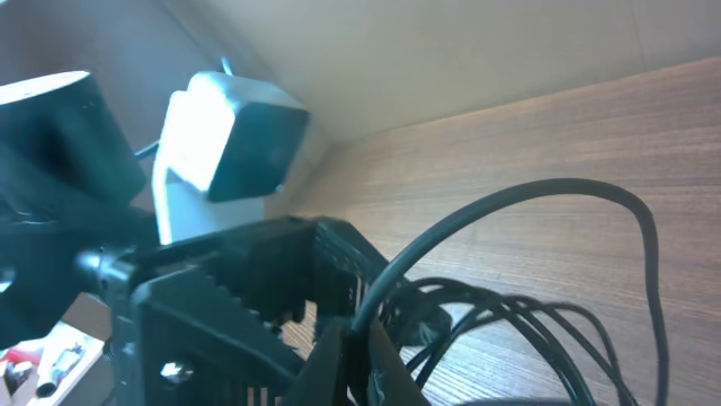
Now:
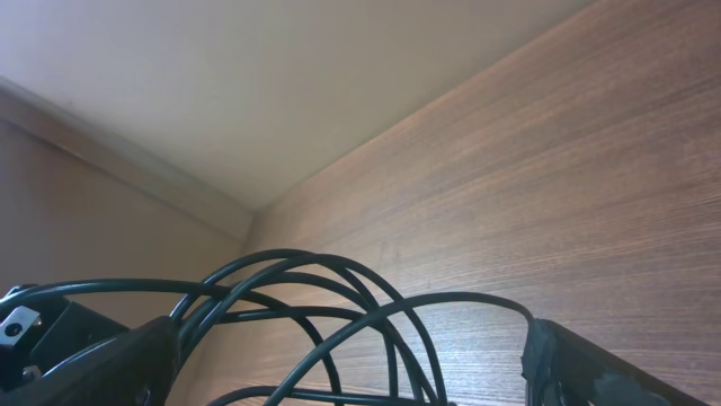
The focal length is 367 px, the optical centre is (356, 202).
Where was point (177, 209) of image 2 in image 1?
hidden
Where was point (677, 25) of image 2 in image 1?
out of view
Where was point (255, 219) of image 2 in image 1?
[332, 150]
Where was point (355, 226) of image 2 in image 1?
[436, 191]
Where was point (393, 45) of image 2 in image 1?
[551, 16]
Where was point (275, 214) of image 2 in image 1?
[354, 152]
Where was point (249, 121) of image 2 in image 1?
[364, 52]
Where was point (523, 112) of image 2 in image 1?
[678, 135]
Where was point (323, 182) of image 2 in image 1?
[414, 137]
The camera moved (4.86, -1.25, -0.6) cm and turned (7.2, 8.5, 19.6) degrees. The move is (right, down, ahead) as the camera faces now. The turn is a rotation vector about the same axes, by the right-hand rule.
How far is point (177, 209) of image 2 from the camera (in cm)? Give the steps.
Same point in image 1: hidden, so can't triangulate
Depth ~ 102.6 cm
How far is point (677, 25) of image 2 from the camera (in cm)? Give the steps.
Same point in image 1: out of view, so can't triangulate
Depth ~ 39.9 cm
